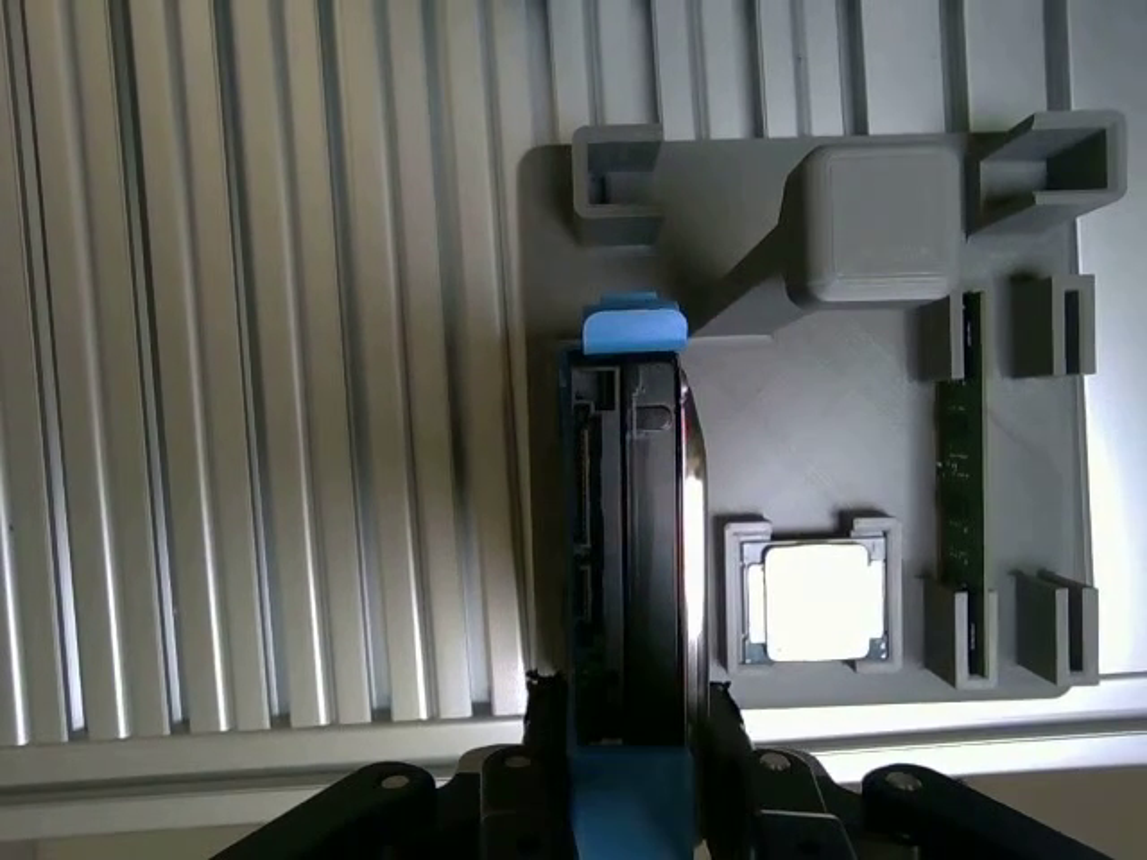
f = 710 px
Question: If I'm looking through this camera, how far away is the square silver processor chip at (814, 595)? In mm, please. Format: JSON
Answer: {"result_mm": 254}

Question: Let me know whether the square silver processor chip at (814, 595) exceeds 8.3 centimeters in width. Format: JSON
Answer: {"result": false}

